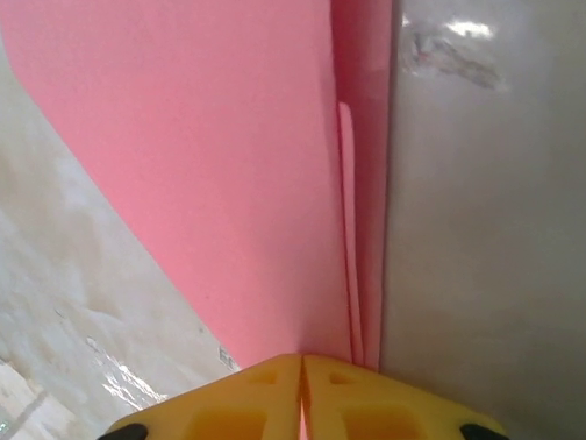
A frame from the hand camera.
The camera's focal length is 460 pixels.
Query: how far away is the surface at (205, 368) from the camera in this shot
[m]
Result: 0.112 metres
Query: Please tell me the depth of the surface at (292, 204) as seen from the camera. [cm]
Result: 8.0 centimetres
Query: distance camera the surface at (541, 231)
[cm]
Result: 6.2 centimetres
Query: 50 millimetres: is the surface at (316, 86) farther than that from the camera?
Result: Yes
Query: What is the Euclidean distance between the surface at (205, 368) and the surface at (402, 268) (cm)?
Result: 6.1 centimetres
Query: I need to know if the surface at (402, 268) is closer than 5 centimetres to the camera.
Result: No
